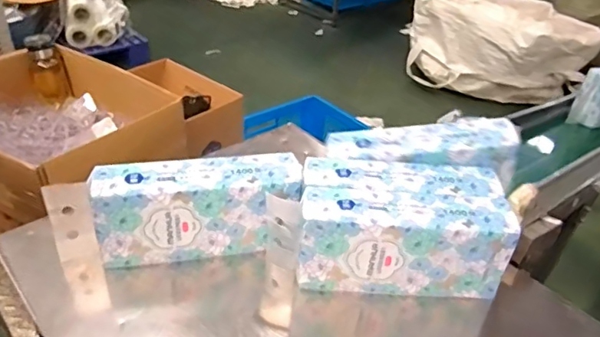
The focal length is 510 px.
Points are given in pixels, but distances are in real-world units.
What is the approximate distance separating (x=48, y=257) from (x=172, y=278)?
20.9cm

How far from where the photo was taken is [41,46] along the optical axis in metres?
1.40

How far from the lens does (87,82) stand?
4.811 feet

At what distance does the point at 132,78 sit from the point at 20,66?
0.29 metres

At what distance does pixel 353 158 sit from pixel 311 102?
1.22m

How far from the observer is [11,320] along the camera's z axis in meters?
1.19

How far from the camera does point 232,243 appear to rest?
36.09 inches

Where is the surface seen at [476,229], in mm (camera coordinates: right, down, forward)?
(274, 95, 797)

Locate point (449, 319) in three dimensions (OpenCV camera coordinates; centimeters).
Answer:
(26.4, 26.7, 90.9)

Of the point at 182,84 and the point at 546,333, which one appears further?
the point at 182,84

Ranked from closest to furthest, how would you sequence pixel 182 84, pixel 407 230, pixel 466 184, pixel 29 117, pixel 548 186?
pixel 407 230 → pixel 466 184 → pixel 548 186 → pixel 29 117 → pixel 182 84

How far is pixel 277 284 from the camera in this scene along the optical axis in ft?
3.16

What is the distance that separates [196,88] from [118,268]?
33.17 inches

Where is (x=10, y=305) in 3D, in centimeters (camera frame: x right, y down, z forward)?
(-68.3, 32.3, 120.9)

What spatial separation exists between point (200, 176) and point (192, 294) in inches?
9.49

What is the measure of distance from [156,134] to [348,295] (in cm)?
59.1

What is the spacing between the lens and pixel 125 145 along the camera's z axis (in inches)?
44.21

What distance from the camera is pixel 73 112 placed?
54.04 inches

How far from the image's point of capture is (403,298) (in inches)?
35.00

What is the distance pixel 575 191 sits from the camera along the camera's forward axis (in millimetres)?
1153

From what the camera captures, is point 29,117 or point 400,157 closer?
point 400,157

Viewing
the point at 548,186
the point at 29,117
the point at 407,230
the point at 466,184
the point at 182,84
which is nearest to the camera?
the point at 407,230
